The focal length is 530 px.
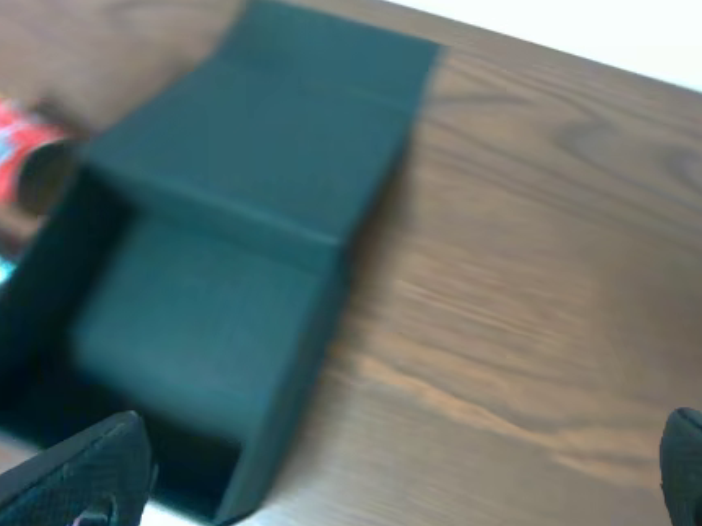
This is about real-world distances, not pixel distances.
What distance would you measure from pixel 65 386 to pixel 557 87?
47.5cm

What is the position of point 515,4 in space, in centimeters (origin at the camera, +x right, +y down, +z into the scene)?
(14.9, -23.4, 46.2)

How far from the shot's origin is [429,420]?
381mm

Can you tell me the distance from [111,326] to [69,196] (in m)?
0.105

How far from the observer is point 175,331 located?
41.8 cm

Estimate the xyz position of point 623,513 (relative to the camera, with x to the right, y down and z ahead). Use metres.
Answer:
(0.188, 0.174, 0.349)

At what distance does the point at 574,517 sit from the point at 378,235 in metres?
0.250

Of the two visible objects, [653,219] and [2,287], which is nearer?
[2,287]

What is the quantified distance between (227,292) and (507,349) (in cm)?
22.1

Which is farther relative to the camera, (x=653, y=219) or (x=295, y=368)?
(x=653, y=219)

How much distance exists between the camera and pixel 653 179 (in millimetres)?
427

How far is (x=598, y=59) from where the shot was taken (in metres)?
0.472

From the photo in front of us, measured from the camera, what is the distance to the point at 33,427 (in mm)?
395

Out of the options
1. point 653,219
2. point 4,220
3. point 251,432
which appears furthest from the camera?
point 4,220

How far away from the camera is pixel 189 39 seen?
0.512 m

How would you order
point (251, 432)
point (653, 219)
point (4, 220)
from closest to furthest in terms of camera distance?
point (251, 432)
point (653, 219)
point (4, 220)

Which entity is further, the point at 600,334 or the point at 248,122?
the point at 248,122

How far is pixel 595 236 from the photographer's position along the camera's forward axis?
1.363 feet

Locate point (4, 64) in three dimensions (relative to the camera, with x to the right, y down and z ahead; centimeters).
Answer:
(-32.2, -18.6, 51.8)

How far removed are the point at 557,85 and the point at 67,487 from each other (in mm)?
487

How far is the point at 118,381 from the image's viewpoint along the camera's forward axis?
0.409m

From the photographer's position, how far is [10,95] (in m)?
0.506

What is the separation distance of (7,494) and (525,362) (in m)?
0.364
